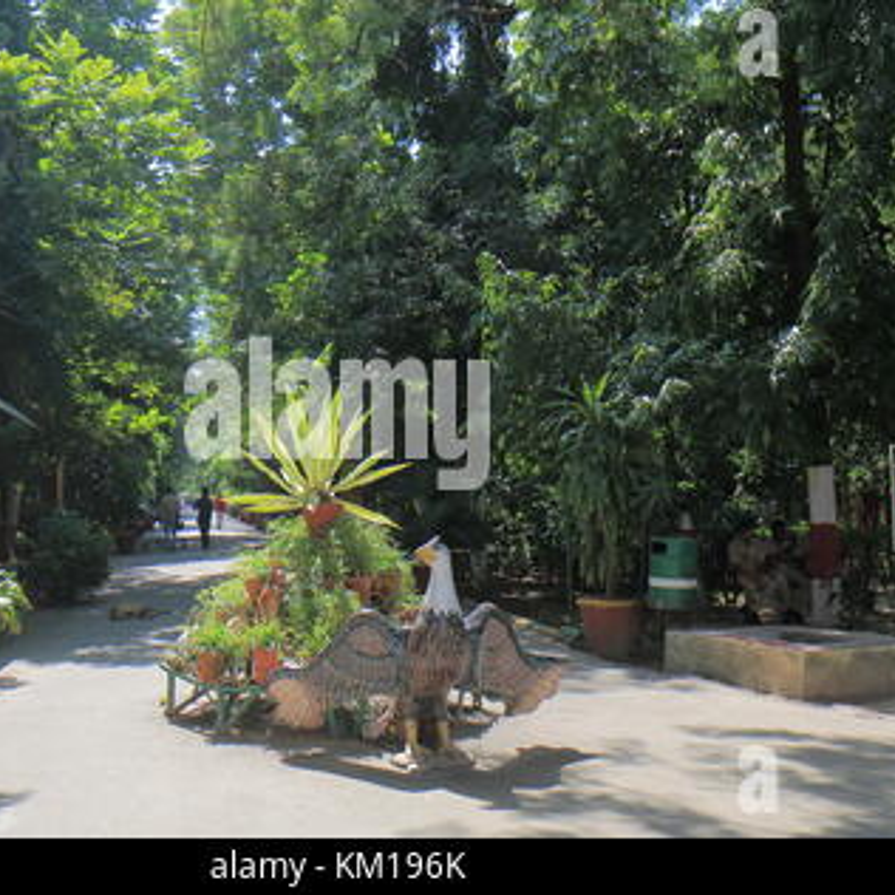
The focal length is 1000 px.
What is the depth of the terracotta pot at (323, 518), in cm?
766.4
